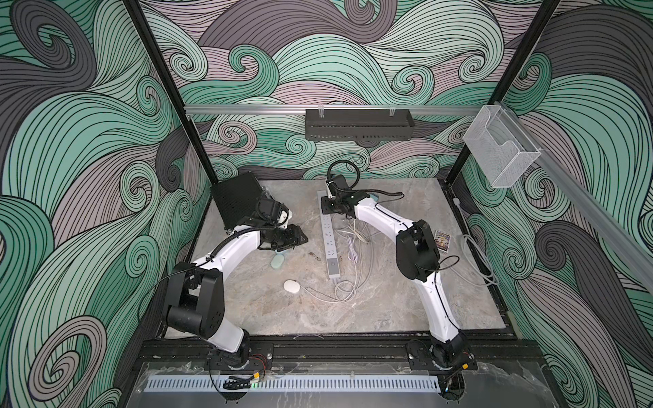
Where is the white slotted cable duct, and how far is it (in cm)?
(154, 385), 70.7 cm
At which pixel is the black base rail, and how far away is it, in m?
(459, 356), 0.690 m
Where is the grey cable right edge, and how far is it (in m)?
(478, 266), 0.961 m
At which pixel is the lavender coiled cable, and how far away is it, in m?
(352, 254), 0.955 m
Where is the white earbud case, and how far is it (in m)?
(291, 286), 0.876 m
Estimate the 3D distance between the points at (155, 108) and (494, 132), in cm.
123.9
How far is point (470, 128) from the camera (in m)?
0.954
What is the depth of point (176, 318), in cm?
44.8
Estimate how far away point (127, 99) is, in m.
0.718
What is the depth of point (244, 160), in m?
1.178
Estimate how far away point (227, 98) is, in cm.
96.2
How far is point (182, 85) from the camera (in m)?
0.914
